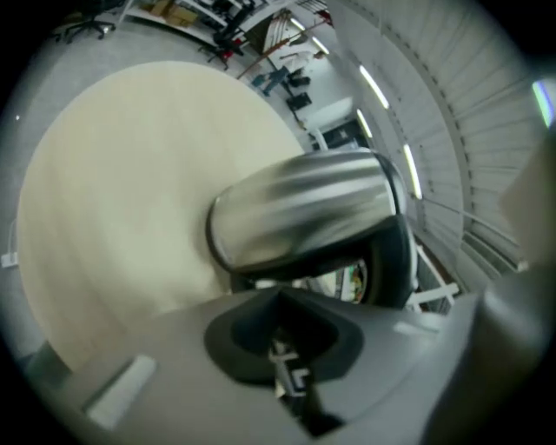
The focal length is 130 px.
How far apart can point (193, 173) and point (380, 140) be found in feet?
17.889

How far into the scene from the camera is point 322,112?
346.0 centimetres

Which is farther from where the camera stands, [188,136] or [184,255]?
[188,136]

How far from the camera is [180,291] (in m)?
0.111

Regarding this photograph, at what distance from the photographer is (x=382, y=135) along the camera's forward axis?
3075 millimetres

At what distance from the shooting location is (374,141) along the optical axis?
342.9cm

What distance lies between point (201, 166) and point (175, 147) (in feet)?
0.158

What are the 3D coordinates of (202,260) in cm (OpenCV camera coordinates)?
(-9.4, 4.7, 14.3)

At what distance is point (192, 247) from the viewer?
137mm

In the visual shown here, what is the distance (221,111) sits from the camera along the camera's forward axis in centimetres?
22.8

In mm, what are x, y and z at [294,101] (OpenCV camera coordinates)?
(481, -4073, 3424)

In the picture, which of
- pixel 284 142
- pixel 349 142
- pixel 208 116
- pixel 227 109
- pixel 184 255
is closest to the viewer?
pixel 184 255

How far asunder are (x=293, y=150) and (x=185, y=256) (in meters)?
0.592

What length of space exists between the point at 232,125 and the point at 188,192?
0.699ft

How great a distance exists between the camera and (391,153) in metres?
3.119

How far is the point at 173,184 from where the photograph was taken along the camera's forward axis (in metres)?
0.133

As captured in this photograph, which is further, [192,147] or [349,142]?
[349,142]

